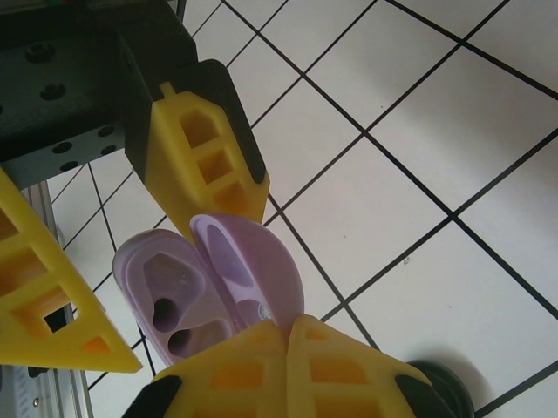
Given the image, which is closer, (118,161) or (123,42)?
(123,42)

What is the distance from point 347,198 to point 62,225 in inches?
17.12

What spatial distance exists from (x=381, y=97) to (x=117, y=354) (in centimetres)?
27.7

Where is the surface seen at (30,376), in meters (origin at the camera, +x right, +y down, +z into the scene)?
(-0.309, 0.205, 0.426)

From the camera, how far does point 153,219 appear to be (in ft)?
1.316

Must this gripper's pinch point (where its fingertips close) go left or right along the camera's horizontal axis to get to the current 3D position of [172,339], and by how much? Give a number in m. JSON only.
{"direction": "left", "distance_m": 0.031}

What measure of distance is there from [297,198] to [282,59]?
0.523 ft

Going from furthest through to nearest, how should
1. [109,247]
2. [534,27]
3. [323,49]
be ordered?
[109,247] > [323,49] > [534,27]

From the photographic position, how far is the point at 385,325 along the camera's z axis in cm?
24.2

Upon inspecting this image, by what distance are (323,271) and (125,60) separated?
0.218 meters

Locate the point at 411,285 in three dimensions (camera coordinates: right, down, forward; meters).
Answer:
(0.093, 0.051, 0.240)

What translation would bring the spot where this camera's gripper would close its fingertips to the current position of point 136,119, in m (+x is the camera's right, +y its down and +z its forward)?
(-0.047, -0.064, 0.015)

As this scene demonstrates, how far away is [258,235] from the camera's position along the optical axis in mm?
86

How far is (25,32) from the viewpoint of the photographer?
7.9 centimetres

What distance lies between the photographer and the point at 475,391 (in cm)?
20.6

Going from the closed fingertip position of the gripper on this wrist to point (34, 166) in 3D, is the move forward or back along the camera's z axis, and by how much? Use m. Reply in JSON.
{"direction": "forward", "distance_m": 0.019}

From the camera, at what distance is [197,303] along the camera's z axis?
0.094 metres

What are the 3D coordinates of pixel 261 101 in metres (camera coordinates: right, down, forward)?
(-0.018, -0.117, 0.362)

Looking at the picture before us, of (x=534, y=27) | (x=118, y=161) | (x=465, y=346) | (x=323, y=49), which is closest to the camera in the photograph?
(x=465, y=346)

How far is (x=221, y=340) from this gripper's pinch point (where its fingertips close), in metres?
0.020

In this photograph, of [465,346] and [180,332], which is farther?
[465,346]

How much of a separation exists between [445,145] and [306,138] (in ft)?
0.393

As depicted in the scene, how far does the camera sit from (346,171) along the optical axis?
29.0 cm

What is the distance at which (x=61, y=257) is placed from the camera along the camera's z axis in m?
0.081

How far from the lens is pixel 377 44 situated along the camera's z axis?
0.308m

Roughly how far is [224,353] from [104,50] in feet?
0.274
